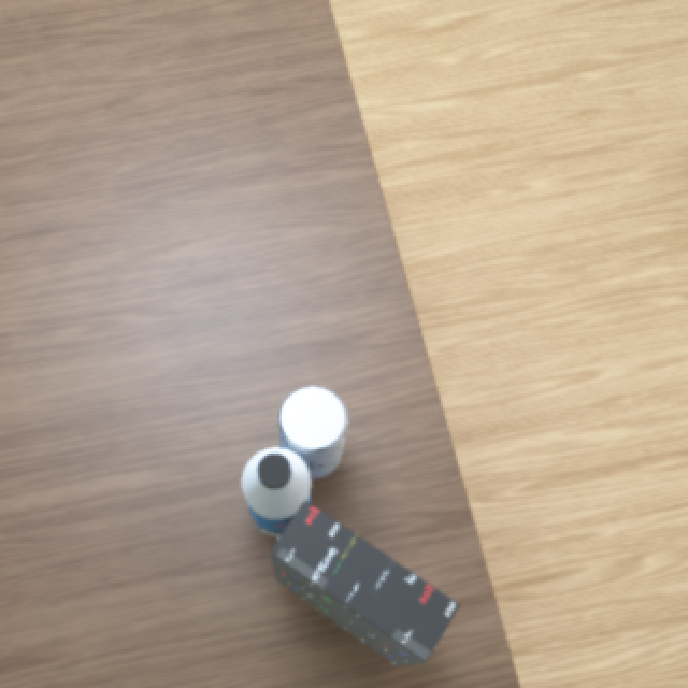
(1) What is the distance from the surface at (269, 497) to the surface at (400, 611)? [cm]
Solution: 16.4 centimeters.
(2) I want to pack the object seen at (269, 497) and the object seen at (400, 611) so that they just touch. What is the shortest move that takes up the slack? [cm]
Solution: 1.2 centimeters.
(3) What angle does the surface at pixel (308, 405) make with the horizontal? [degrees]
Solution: 0°.
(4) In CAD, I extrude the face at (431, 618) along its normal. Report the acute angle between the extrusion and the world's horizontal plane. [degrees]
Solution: 90°.
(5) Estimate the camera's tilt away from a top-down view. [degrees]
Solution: 21°.
